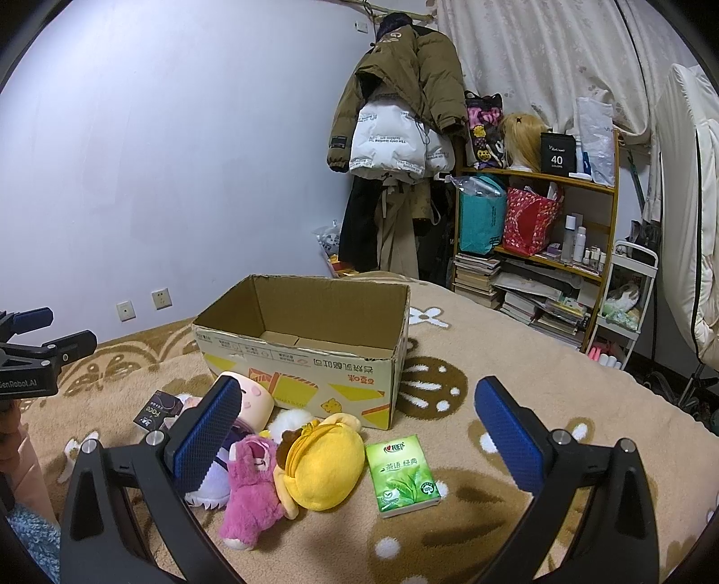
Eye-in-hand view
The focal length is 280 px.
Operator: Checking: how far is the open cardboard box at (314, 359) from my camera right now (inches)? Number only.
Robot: 10.0
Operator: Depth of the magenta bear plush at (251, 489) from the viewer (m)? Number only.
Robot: 0.174
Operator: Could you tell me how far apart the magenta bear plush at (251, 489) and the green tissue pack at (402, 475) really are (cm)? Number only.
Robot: 13.0
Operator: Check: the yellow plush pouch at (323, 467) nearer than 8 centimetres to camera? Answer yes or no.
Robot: No.
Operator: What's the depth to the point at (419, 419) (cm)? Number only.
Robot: 29.8
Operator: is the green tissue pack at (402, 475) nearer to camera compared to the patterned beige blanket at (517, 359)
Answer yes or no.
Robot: Yes.
